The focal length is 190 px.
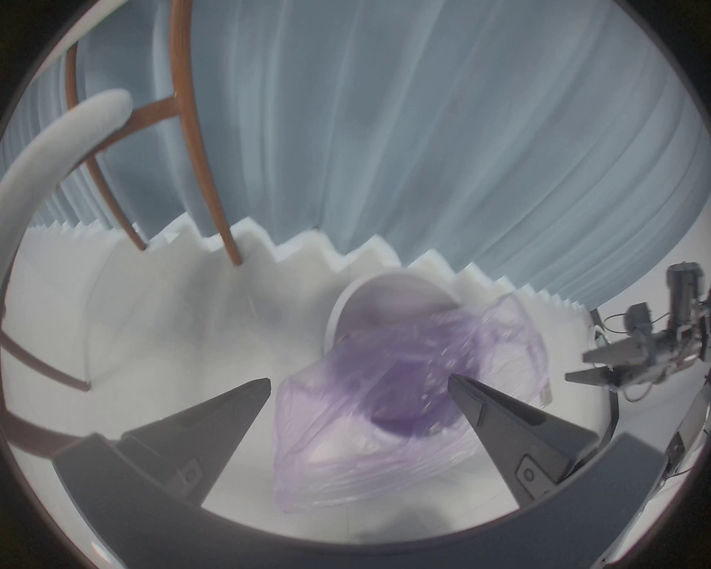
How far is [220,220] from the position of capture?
0.29 m

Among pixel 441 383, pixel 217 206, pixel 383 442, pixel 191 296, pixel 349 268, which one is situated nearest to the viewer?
pixel 383 442

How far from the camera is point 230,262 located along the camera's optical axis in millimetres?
454

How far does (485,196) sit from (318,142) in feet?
1.35

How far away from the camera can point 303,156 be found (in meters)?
0.32

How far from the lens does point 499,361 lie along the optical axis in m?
0.22

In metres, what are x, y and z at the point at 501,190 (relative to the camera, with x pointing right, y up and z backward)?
(0.351, 0.232, -0.369)

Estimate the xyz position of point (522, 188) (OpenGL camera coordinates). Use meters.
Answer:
(0.389, 0.228, -0.332)

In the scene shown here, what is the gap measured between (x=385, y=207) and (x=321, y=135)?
0.754ft

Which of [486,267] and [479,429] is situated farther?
[486,267]

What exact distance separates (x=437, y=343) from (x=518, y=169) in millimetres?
438

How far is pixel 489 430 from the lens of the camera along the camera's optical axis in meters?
0.05

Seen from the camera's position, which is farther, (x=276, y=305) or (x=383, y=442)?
(x=276, y=305)

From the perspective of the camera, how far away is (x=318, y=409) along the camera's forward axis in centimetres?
15.1

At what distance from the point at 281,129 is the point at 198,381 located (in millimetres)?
494

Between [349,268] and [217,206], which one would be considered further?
[349,268]

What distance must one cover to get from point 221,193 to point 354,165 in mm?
316

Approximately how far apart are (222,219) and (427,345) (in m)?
0.39

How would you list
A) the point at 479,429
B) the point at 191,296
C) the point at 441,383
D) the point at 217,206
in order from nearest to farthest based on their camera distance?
1. the point at 479,429
2. the point at 441,383
3. the point at 217,206
4. the point at 191,296

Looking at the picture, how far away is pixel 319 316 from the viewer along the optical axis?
0.46 m

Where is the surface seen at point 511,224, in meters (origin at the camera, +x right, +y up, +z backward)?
(0.399, 0.158, -0.401)

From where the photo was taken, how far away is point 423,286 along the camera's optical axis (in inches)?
10.95

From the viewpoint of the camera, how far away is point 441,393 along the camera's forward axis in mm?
211
